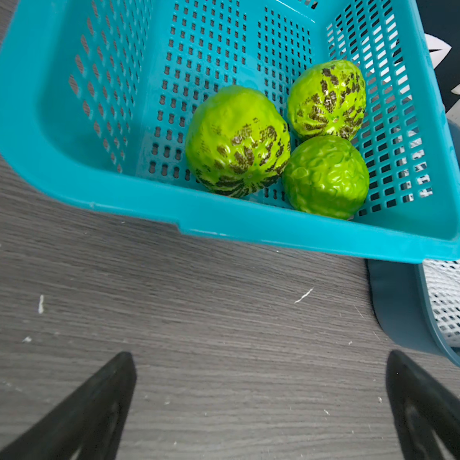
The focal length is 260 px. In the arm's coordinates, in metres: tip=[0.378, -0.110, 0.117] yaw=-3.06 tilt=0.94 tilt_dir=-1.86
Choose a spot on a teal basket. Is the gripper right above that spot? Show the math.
Teal basket: at (104, 75)
Going straight down, the gripper lands at: (192, 350)
Error right in the picture ≈ -0.075 m
Error up in the picture ≈ 0.129 m
Picture right, in the arm's axes = (cos(yaw), sin(yaw)) = (cos(-3.06), sin(-3.06)) = (-0.997, -0.082)
Picture up, in the arm's axes = (-sin(yaw), cos(yaw)) = (0.082, -0.997)
Move = error right × picture right + error up × picture up = -0.075 × (-0.997, -0.082) + 0.129 × (0.082, -0.997) = (0.085, -0.122) m
New position = tip + move = (0.378, -0.110) + (0.085, -0.122) = (0.463, -0.232) m
Length of the move = √(0.085² + (-0.122)²) = 0.149 m
Lined up (within 0.02 m)? 0.149 ≥ 0.02, so no
